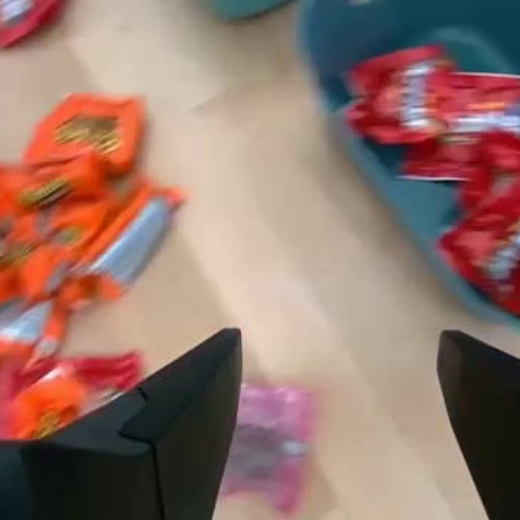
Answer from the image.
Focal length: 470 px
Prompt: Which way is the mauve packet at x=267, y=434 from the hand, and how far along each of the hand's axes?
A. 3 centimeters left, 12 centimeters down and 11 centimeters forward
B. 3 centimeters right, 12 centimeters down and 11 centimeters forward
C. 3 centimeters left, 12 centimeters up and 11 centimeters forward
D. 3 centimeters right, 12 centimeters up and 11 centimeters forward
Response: A

